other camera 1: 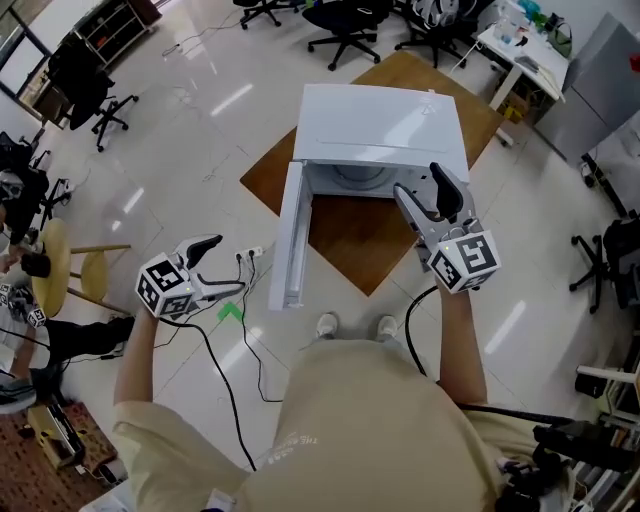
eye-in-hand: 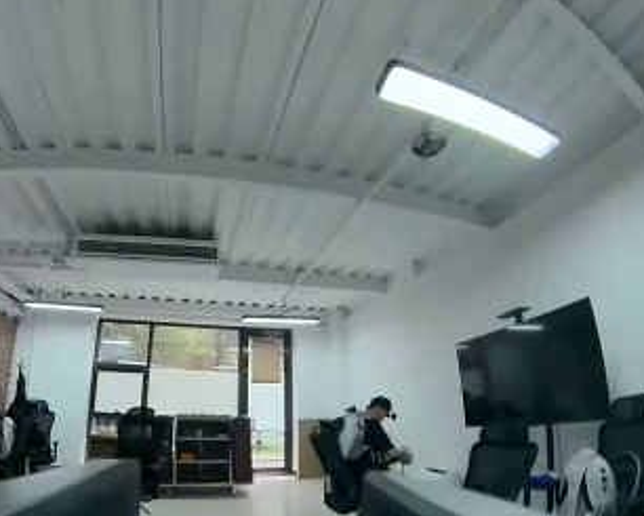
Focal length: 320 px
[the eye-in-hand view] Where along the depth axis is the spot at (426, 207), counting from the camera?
about 2.79 m
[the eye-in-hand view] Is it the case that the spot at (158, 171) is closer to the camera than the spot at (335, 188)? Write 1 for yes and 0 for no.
1
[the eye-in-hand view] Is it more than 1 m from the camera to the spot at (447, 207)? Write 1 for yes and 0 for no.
1
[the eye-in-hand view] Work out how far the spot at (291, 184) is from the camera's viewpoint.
about 2.38 m
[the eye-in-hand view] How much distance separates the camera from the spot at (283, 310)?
about 4.37 m
